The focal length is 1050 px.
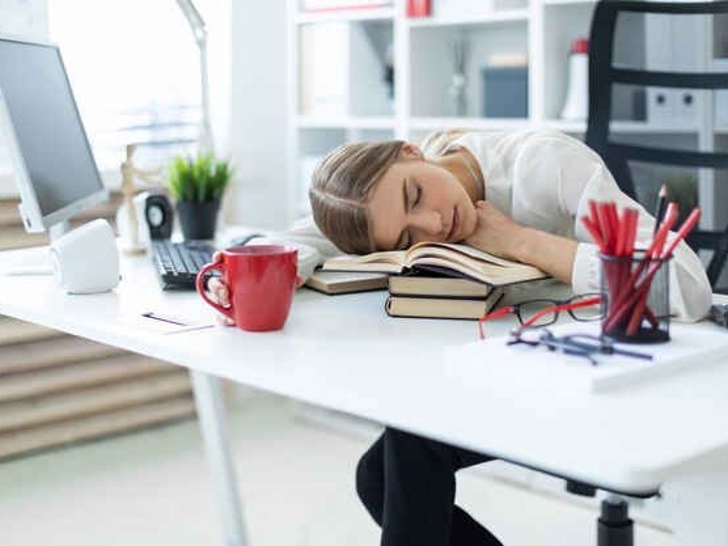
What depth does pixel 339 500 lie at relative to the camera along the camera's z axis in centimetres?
257

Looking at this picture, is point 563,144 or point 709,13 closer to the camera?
point 563,144

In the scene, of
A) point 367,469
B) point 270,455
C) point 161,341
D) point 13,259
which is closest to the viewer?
point 161,341

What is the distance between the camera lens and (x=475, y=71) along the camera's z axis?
3.15m

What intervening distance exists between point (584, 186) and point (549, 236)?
14 centimetres

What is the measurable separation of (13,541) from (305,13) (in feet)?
5.56

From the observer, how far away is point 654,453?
79cm

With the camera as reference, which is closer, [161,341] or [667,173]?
[161,341]

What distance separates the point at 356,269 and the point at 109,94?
1917 mm

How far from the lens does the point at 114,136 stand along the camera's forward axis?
3.09 metres

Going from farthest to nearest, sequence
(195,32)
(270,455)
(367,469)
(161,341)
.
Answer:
(270,455)
(195,32)
(367,469)
(161,341)

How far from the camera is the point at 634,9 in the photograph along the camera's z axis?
6.80 feet

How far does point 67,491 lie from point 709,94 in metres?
1.77

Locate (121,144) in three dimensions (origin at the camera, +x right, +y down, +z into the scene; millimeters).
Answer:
(-715, -378, 3105)

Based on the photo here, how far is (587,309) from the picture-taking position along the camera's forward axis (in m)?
1.36

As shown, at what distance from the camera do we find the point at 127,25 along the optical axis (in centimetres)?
309

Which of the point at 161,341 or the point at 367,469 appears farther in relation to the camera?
the point at 367,469

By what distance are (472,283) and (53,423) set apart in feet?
6.35

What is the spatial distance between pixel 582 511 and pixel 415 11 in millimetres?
1383

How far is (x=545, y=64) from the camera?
8.62 feet

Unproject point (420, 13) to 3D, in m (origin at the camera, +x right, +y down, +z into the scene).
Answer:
(0.15, -0.70, 2.86)

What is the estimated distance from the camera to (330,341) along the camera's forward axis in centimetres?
120

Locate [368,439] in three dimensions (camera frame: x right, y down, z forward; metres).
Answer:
(0.01, 0.47, 3.00)
